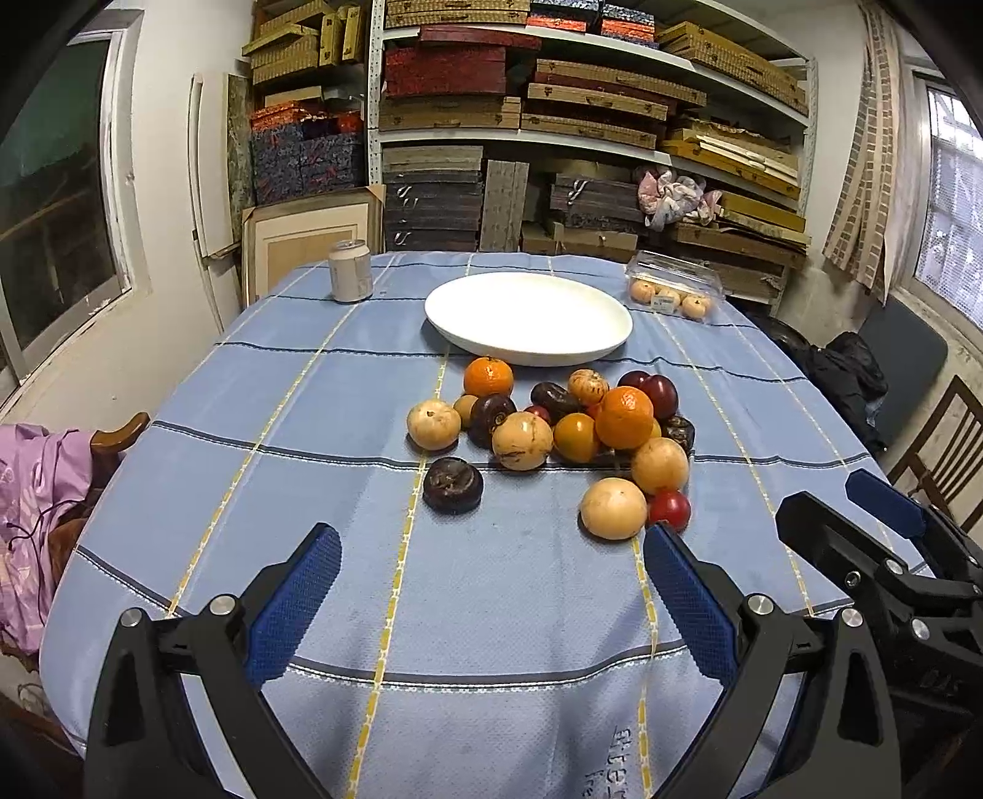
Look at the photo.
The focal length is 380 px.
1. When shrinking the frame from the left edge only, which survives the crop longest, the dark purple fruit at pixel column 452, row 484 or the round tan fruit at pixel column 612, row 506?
the round tan fruit
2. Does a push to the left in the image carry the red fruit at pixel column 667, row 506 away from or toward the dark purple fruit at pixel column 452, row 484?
toward
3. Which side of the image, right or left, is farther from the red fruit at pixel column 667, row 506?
left
